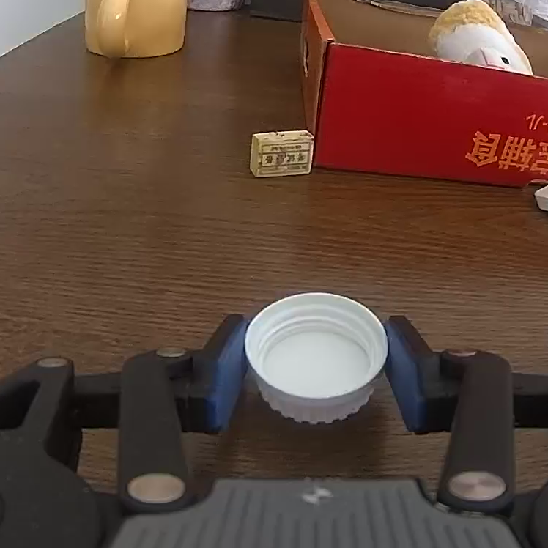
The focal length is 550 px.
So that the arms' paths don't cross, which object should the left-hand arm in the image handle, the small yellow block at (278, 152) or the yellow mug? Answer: The yellow mug
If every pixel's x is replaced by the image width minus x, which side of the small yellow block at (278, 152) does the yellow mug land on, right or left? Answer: Right
